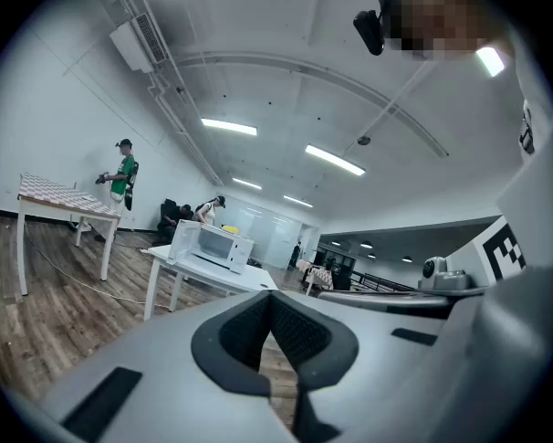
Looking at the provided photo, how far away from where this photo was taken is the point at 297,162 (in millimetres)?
4333

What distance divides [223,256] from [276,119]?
10.567 feet

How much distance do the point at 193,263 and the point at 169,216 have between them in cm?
278.3

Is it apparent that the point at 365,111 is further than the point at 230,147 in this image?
No

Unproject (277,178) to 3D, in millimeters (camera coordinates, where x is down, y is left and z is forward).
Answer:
(-1913, -69, 5992)

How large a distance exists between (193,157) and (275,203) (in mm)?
3675

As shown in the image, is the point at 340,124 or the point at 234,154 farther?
the point at 234,154

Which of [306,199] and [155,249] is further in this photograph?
[306,199]

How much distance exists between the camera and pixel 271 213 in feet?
19.456

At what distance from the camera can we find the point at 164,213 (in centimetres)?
269.8

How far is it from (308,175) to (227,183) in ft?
11.893

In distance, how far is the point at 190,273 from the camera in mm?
699

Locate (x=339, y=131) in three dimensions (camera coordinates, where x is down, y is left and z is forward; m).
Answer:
(-1.952, -1.378, 2.594)

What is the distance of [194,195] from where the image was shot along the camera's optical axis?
192.68 inches

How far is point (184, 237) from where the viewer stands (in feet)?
2.248

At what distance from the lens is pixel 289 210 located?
19.627ft

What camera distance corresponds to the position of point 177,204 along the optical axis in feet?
13.097

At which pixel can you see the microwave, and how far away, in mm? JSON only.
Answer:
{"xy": [217, 247], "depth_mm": 1186}
